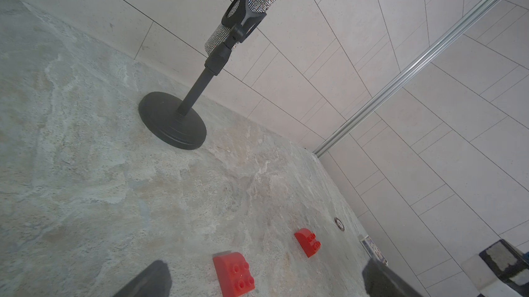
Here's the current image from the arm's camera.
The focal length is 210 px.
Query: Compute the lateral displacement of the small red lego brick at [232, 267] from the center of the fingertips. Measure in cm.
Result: 4.1 to the left
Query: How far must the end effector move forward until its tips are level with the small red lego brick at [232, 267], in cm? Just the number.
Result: 8.7
